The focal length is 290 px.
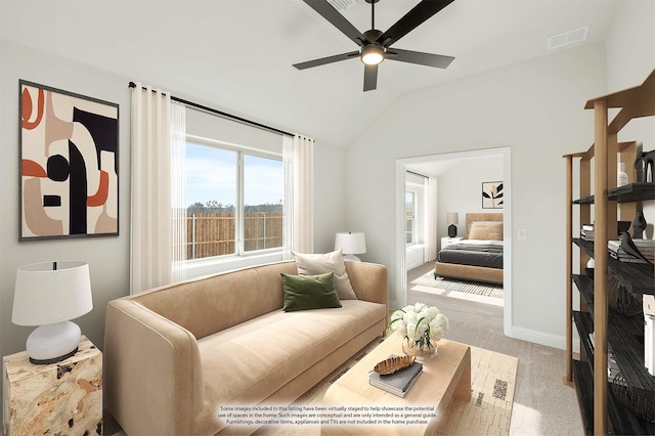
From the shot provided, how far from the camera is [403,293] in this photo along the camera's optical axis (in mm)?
4086

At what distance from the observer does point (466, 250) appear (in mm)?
5684

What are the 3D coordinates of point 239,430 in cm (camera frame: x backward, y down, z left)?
(-165, 119, 49)

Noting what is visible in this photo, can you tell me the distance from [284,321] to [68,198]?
5.78 feet

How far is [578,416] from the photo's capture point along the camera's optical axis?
1.97 metres

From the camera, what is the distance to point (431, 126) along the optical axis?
12.1 feet

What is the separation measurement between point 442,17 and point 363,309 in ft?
8.59

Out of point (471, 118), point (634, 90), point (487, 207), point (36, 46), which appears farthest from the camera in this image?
point (487, 207)

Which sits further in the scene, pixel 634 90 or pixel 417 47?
pixel 417 47

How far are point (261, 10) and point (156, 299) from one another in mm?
2218

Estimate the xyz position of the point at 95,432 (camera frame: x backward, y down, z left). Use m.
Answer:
(-1.64, 1.20, 1.30)

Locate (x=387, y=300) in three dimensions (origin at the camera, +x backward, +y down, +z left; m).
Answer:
(-3.15, 0.88, -0.64)

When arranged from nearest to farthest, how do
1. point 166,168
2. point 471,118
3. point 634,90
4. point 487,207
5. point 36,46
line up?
point 634,90
point 36,46
point 166,168
point 471,118
point 487,207

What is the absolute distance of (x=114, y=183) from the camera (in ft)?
7.04

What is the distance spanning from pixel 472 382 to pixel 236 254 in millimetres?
2529

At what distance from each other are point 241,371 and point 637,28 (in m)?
3.37

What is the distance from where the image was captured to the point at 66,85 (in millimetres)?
1935

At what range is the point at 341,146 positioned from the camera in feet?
14.5

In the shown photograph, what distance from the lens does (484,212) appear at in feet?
24.0

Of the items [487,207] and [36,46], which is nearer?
[36,46]

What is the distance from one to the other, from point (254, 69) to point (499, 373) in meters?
3.40

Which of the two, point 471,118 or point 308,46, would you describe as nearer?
point 308,46

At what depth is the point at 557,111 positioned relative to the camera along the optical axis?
9.70 ft
